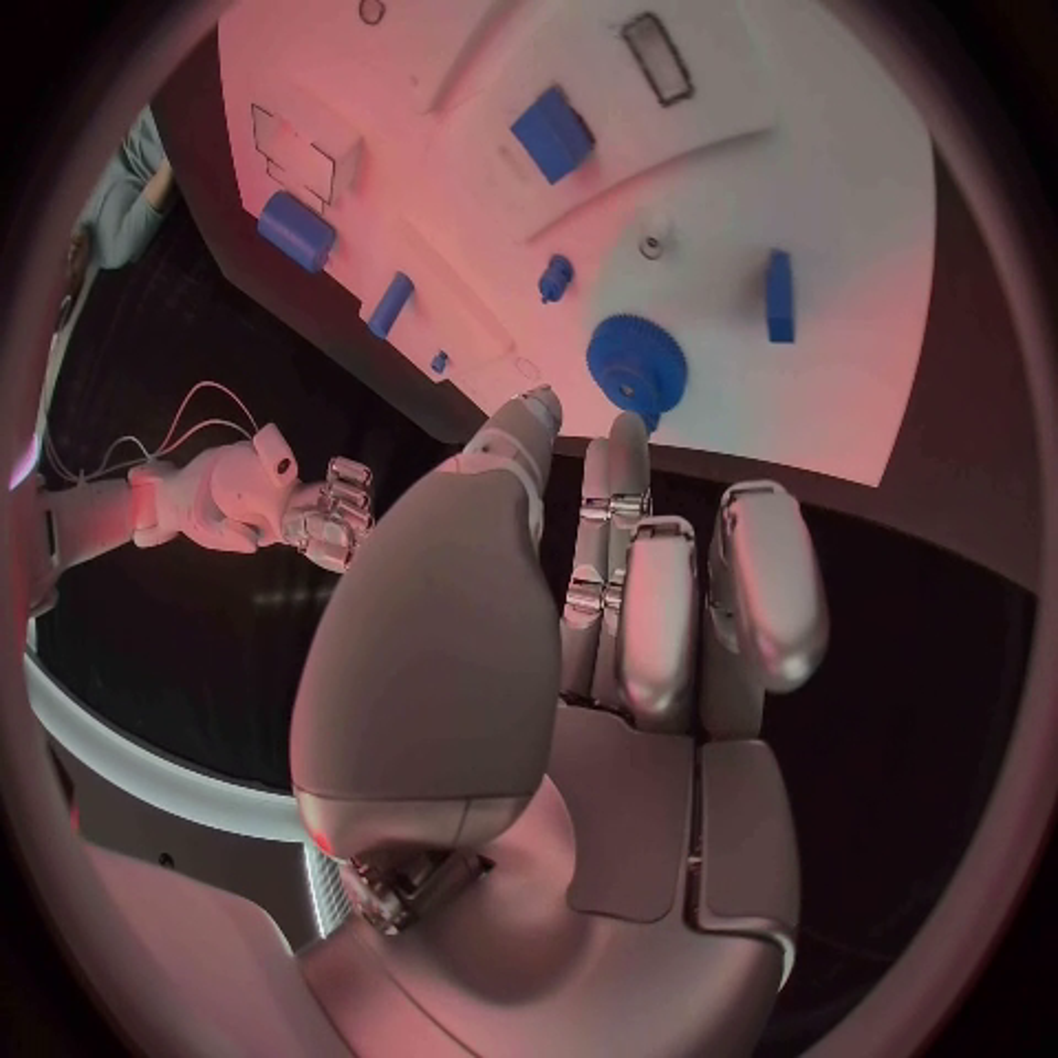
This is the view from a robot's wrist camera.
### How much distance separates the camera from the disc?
156 mm

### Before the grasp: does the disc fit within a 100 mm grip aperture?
yes

